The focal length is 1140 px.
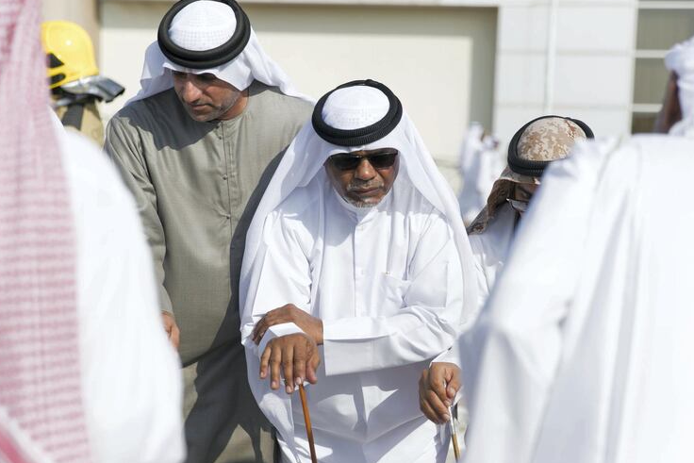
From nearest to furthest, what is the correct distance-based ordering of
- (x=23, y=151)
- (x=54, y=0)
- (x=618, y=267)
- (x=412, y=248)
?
(x=23, y=151)
(x=618, y=267)
(x=412, y=248)
(x=54, y=0)

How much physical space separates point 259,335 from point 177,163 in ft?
3.24

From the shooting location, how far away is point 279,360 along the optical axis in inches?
147

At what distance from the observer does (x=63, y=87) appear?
5954mm

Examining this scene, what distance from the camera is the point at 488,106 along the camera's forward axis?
16.0 meters

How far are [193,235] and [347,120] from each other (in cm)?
90

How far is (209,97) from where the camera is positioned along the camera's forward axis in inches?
177

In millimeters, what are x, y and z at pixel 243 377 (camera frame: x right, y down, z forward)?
(-436, 617, 4810)

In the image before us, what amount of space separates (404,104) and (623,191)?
44.6ft

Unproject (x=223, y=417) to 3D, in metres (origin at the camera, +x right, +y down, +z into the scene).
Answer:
(-0.52, 0.78, 4.81)

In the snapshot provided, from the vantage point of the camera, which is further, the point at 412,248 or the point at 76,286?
the point at 412,248

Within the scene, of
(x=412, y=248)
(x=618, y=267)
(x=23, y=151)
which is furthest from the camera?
(x=412, y=248)

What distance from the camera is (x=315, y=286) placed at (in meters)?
4.21

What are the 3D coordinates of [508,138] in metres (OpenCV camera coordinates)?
(2.23, -1.29, 15.69)

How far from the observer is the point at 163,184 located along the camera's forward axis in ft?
14.8

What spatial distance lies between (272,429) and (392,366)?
0.91 metres

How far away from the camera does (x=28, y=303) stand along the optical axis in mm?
2006

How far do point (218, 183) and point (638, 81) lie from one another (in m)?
12.0

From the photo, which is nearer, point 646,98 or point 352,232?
point 352,232

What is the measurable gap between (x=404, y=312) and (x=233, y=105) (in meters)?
1.17

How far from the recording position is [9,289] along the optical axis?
200 centimetres

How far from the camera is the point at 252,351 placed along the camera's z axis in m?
4.11

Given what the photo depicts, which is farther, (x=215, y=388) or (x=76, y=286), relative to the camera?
(x=215, y=388)
